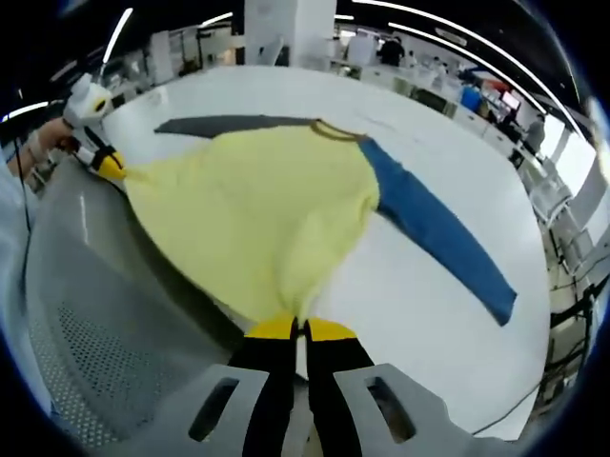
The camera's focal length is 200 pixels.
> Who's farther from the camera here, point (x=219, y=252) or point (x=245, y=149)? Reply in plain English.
That would be point (x=245, y=149).
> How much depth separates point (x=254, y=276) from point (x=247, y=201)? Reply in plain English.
Close to 6.3 cm.
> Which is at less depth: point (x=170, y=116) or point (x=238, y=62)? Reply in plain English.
Point (x=170, y=116), it seems.
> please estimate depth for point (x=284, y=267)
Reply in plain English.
It's roughly 20.6 cm from the lens.
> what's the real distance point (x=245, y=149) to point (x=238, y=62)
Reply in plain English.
Close to 365.6 cm.
